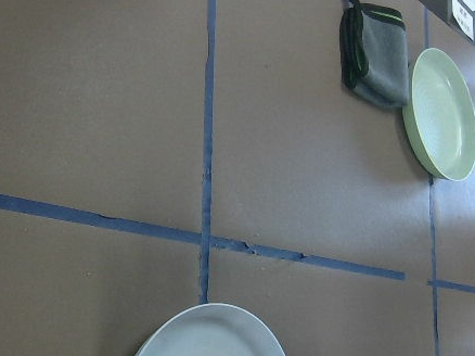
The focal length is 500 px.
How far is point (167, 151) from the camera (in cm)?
42.7
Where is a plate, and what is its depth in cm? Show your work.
Pixel: (438, 113)
Edge pixels: (426, 50), (452, 179)
Apparent span = √((452 - 426)² + (179 - 50)²) = 132 px
Actual span ≈ 18.5 cm
Distance = focal length × actual span / apparent span = 500 × 18.5 / 132 = 70.1 cm
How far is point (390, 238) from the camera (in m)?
0.621
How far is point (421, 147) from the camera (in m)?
0.664
